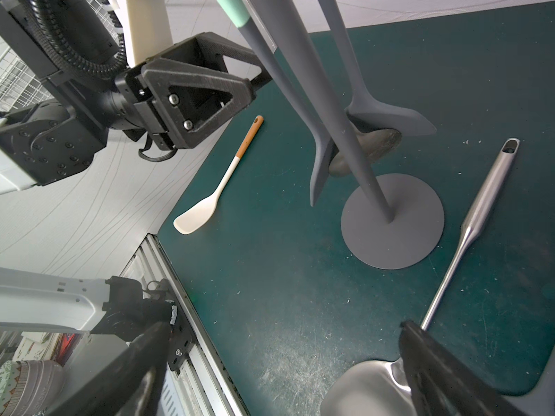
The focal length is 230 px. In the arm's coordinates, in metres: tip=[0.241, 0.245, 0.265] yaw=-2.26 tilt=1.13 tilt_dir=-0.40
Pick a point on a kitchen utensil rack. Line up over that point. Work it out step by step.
Kitchen utensil rack: pixel (405, 231)
Spot straight below the gripper: (396, 359)
Gap right in the image ≈ 0.049 m
Gap up in the image ≈ 0.142 m
Image right, in the arm's axes = (cos(yaw), sin(yaw)) = (cos(-2.26), sin(-2.26)) = (-0.636, -0.772)
Image up, in the arm's axes = (-sin(yaw), cos(yaw)) = (0.772, -0.636)
Move = gap right · image right + gap up · image up = 0.049 · (-0.636, -0.772) + 0.142 · (0.772, -0.636) = (0.078, -0.128) m
New position = tip + move = (0.241, 0.245) + (0.078, -0.128) = (0.319, 0.117) m
Length of the move = √(0.078² + (-0.128)²) = 0.150 m
Lined up before the move (within 0.02 m)? 0.150 ≥ 0.02, so no
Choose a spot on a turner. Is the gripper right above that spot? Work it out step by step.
Turner: pixel (487, 194)
Spot straight below the gripper: (396, 359)
Gap right in the image ≈ 0.146 m
Gap up in the image ≈ 0.155 m
Image right, in the arm's axes = (cos(yaw), sin(yaw)) = (cos(-2.26), sin(-2.26)) = (-0.636, -0.772)
Image up, in the arm's axes = (-sin(yaw), cos(yaw)) = (0.772, -0.636)
Move = gap right · image right + gap up · image up = 0.146 · (-0.636, -0.772) + 0.155 · (0.772, -0.636) = (0.027, -0.211) m
New position = tip + move = (0.241, 0.245) + (0.027, -0.211) = (0.268, 0.034) m
Length of the move = √(0.027² + (-0.211)²) = 0.213 m
Lined up (within 0.02 m)? 0.213 ≥ 0.02, so no
